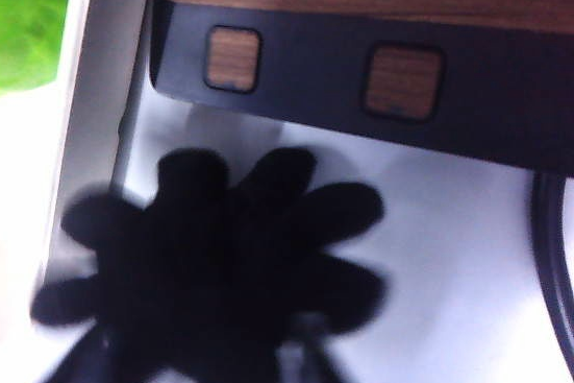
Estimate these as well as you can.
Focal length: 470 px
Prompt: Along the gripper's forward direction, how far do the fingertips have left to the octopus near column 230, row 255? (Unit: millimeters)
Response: 26 mm or so.

